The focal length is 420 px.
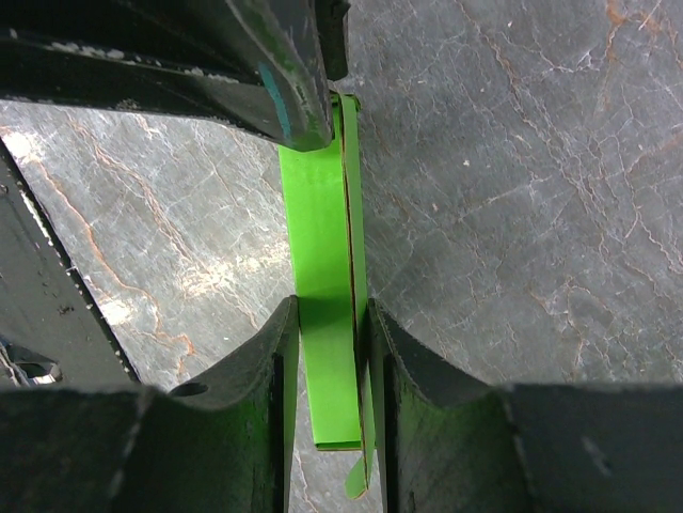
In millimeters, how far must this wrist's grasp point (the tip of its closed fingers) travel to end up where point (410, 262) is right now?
85

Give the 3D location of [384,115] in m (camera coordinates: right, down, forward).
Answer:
(0.022, -0.068, 0.200)

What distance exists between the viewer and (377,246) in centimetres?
22.0

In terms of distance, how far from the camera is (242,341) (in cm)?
24.1

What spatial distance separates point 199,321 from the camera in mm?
239

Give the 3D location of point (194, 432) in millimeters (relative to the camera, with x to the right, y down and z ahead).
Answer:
(-16, 19, 45)

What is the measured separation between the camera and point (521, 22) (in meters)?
0.185

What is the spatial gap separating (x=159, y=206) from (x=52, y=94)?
0.153 metres

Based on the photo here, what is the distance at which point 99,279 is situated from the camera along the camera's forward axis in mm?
233

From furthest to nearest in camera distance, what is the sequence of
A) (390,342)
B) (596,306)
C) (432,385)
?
(596,306)
(390,342)
(432,385)

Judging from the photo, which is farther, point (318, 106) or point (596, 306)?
point (596, 306)

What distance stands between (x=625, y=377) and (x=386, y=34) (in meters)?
0.229

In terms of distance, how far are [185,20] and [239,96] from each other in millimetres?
21

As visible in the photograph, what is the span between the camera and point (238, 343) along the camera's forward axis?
242 millimetres

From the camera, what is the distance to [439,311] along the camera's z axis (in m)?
0.230

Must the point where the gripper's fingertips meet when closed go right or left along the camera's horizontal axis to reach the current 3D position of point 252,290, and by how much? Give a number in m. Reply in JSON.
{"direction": "left", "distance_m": 0.046}

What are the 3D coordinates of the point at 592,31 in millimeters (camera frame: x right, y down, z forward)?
(113, -101, 185)

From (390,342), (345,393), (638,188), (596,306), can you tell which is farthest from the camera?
(596,306)

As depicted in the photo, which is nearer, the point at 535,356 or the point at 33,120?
the point at 33,120

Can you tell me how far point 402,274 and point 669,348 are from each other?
15.7 centimetres

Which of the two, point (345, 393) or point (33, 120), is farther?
point (33, 120)

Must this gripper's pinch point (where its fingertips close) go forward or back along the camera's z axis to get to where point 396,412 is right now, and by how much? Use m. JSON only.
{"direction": "back", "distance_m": 0.072}

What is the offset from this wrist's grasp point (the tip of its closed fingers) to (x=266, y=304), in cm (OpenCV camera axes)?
(-3.9, 0.8, 8.4)

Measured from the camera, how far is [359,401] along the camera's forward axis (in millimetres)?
152

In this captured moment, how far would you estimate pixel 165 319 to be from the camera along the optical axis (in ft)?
0.785

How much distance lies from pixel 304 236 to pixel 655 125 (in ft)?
0.594

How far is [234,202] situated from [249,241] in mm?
22
